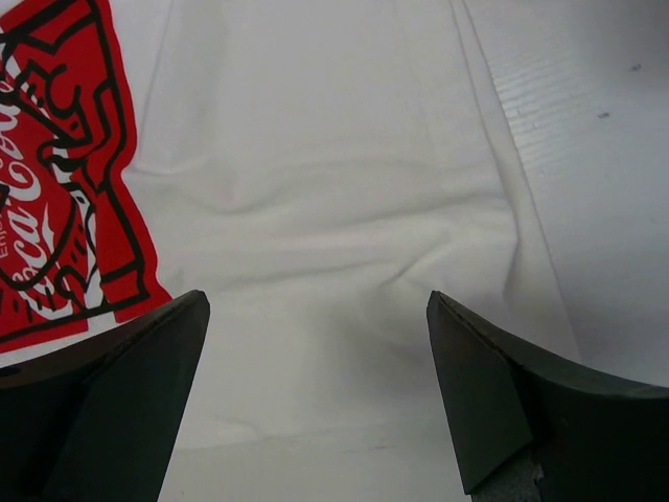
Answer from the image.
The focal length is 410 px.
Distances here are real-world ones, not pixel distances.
- straight-line distance the spot at (236, 381) to the spot at (22, 458): 0.217 m
- the spot at (116, 89) to the spot at (590, 49) straight line: 0.291 m
- the spot at (590, 49) depth (from camera): 0.181 m
- straight-line distance the spot at (392, 189) to the spot at (274, 297): 0.098 m
- the spot at (392, 189) z distance from camera: 0.220 m
- the spot at (22, 458) camera depth: 0.063 m
- the spot at (566, 67) vs the spot at (116, 89) farther: the spot at (116, 89)
